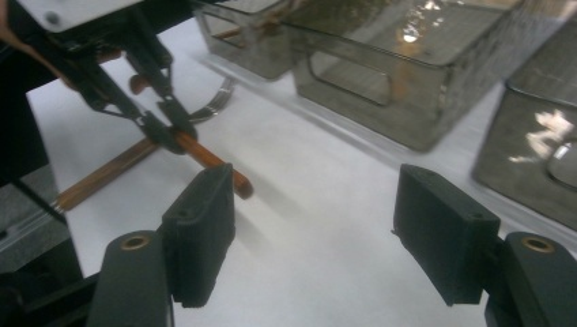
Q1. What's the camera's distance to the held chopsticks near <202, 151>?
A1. 22.5 centimeters

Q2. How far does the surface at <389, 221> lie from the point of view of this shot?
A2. 19.7 centimeters

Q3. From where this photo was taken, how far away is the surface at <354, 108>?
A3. 25.2 centimeters

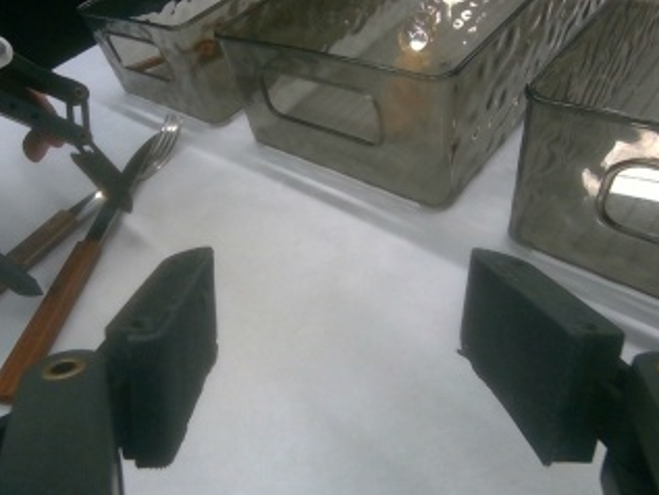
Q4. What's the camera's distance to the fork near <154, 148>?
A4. 32.1 centimeters

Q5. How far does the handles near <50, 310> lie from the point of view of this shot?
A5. 22.7 centimeters

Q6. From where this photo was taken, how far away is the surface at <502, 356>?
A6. 8.7 centimeters

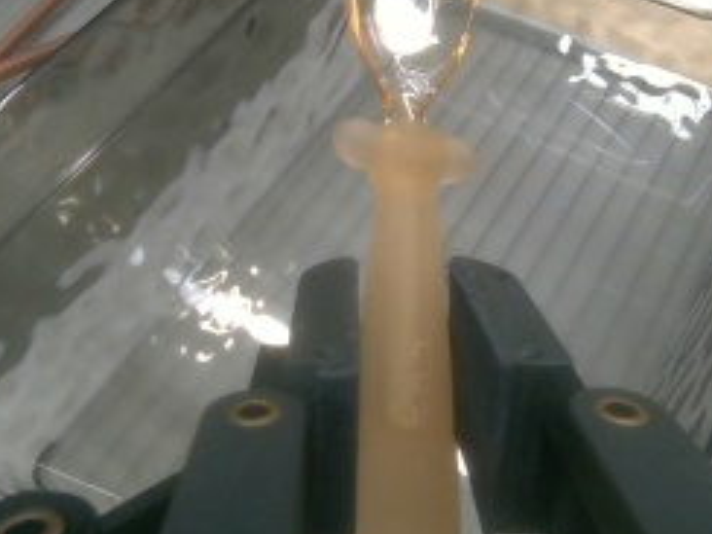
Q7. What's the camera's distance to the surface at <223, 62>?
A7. 18.8 centimeters

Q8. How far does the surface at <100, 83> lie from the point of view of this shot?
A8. 18.7 centimeters

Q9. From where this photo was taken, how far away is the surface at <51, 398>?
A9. 18.7 centimeters

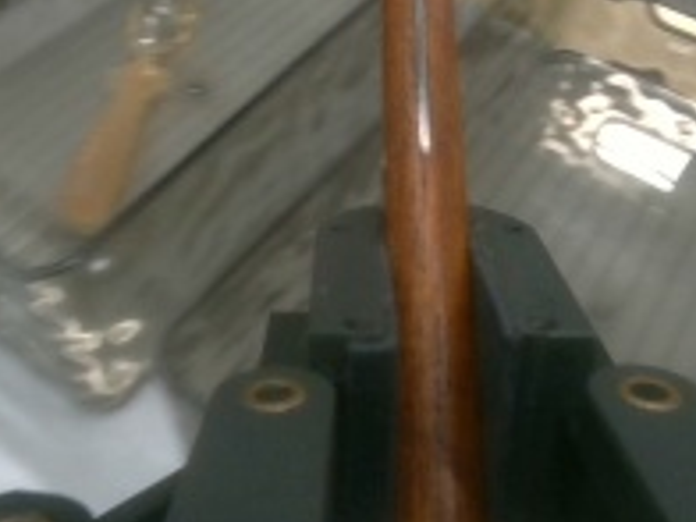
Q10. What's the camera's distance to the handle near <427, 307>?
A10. 9.2 centimeters

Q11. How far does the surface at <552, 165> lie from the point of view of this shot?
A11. 30.8 centimeters

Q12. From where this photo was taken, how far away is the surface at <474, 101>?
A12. 28.1 centimeters

